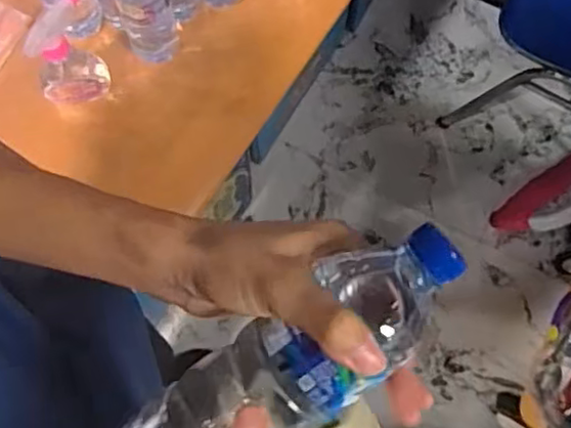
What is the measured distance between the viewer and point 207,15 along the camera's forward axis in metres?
0.95

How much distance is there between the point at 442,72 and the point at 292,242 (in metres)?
1.58

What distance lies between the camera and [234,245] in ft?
1.22

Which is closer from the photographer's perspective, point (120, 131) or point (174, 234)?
point (174, 234)

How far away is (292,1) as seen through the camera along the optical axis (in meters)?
0.95

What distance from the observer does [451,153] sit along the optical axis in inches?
70.23

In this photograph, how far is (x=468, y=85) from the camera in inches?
71.92

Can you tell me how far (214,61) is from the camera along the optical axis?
3.004 feet

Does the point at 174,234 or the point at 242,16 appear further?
the point at 242,16

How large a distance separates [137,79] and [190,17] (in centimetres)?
12.1

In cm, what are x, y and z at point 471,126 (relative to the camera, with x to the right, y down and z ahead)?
(49.4, -23.9, 180.9)

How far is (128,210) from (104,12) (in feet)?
2.03

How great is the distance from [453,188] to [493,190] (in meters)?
0.10

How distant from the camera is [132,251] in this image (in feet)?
1.27

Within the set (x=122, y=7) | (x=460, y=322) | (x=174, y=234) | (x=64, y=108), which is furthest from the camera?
(x=460, y=322)

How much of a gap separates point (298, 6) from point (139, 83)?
0.25 metres

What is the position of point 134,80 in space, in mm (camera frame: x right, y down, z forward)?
(-211, -187, 911)

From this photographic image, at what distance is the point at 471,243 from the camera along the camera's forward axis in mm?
1747

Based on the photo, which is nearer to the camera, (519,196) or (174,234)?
(174,234)

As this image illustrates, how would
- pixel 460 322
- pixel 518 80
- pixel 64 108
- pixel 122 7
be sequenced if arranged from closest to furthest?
pixel 122 7 < pixel 64 108 < pixel 518 80 < pixel 460 322

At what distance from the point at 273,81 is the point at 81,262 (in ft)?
1.85

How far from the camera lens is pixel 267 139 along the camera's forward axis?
173.7 centimetres

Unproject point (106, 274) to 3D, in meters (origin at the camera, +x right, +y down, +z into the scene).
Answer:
(-0.111, 0.037, 0.416)
